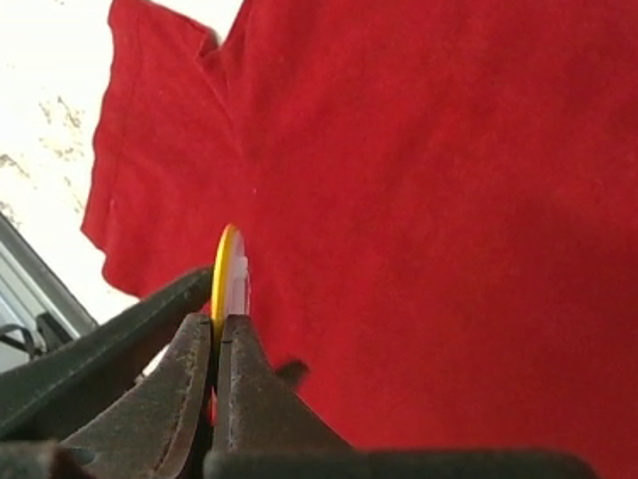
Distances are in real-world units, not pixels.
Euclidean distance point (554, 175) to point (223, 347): 0.14 m.
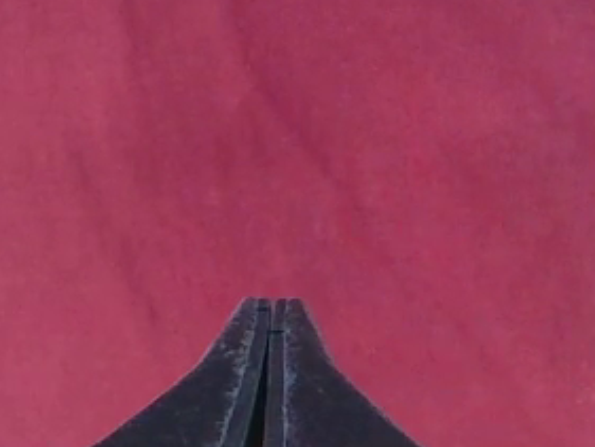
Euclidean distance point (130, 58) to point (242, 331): 0.13 m.
